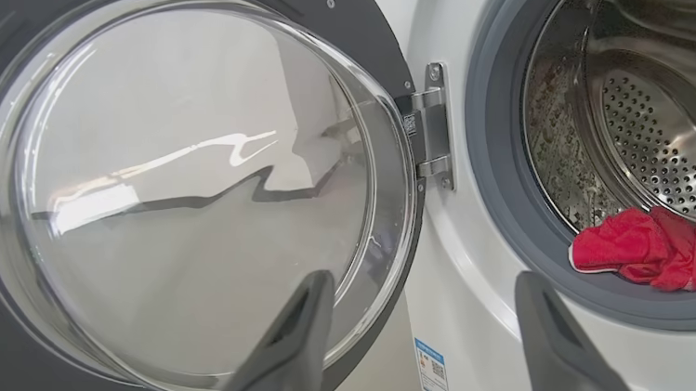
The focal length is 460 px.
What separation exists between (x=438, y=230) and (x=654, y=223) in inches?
8.86

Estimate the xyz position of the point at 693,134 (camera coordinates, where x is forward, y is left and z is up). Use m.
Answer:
(0.563, -0.472, 0.085)

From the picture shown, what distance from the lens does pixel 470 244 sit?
0.501 meters

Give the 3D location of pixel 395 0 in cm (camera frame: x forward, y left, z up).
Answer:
(45.2, -4.7, 19.4)

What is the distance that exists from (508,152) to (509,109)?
0.045m

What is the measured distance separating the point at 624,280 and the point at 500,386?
0.703 feet

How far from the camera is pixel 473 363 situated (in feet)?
1.819

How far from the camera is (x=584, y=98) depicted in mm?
667

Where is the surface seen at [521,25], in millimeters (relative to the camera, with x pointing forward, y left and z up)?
(397, -157, 155)

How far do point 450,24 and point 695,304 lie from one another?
0.318m

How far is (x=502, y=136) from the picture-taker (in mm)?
455

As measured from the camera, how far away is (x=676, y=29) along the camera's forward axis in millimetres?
534

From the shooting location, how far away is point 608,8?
58.5cm

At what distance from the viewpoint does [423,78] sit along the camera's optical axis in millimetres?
475

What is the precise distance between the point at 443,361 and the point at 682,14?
55.1cm

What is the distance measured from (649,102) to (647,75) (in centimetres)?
3.9

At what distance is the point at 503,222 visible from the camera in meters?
0.451

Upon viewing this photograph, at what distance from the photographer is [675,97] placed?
22.48 inches
